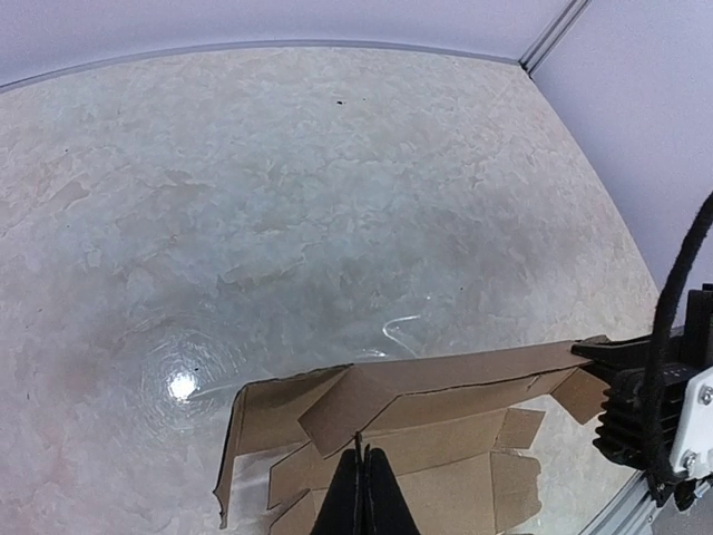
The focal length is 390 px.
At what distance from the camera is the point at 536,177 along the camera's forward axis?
529 mm

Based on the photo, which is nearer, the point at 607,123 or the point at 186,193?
the point at 186,193

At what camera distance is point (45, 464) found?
0.21 m

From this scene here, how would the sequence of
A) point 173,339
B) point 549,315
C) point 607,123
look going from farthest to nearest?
1. point 607,123
2. point 549,315
3. point 173,339

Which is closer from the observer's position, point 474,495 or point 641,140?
point 474,495

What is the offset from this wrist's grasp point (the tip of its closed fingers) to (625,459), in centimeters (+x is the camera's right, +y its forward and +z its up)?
(9.3, 1.0, -1.7)

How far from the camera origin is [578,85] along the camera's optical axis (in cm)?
65.4

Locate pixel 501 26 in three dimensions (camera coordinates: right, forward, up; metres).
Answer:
(0.272, 0.610, 0.455)

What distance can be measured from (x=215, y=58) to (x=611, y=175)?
712 millimetres

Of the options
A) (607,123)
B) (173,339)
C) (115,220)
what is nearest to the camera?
(173,339)

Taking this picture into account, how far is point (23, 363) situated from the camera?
0.23 m

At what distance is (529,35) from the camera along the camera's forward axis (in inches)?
25.75

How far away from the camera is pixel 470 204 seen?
17.92 inches

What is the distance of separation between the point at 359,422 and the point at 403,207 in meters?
0.30

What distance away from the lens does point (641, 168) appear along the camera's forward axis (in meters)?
0.58

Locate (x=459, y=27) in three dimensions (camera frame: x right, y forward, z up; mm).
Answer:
(180, 589, 424)

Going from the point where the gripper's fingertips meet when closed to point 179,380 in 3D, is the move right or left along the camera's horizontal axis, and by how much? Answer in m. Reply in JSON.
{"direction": "left", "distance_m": 0.140}

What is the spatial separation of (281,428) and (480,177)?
1.319ft

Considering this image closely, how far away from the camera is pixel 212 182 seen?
35.7cm

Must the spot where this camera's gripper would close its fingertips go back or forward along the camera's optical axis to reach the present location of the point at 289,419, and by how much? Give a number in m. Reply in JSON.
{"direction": "forward", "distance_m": 0.100}

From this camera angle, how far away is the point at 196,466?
254 mm

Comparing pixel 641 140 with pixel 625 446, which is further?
pixel 641 140

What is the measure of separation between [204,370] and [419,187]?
0.977 feet

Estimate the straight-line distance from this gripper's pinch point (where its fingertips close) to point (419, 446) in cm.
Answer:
20.6

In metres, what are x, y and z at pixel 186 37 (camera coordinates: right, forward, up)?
(-0.231, 0.434, 0.312)

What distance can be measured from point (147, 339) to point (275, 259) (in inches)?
5.21

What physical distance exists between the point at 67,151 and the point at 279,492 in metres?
0.38
